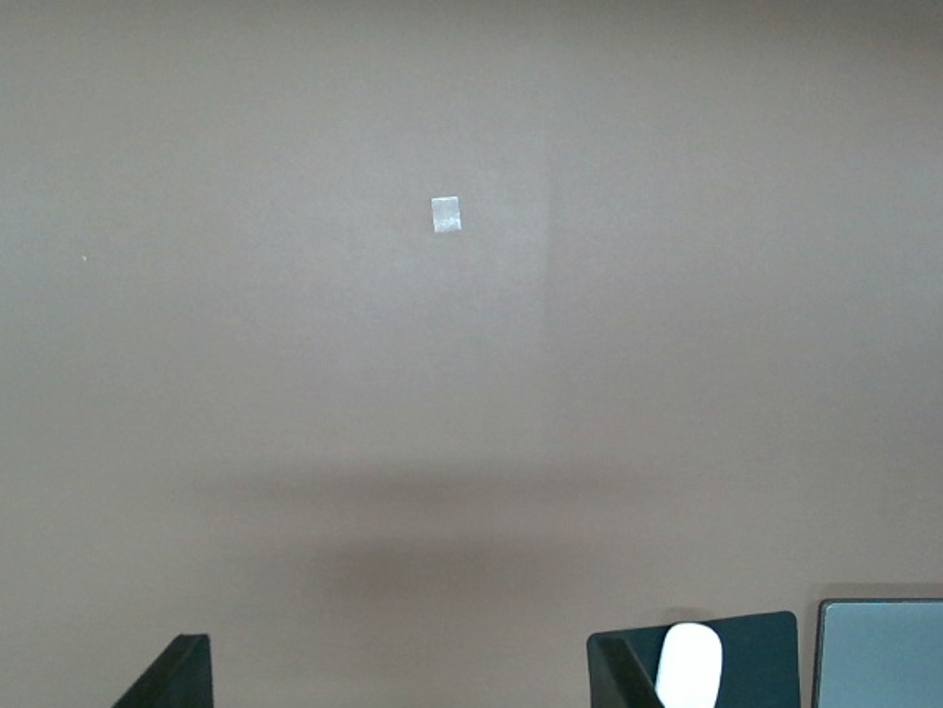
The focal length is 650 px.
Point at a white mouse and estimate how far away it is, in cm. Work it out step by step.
Location: (692, 657)
Opposite edges: (659, 664), (720, 673)
Size in the image = sqrt((720 - 659)^2 + (673 - 664)^2) = 62 px
Actual size ≈ 5.9 cm
Distance from the camera = focal length * actual size / size in the image = 650 * 5.9 / 62 = 61.9 cm
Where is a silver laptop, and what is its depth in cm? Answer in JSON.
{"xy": [892, 703], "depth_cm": 63.1}
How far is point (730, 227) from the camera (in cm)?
58.0
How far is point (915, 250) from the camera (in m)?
0.583
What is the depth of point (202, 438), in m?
0.600
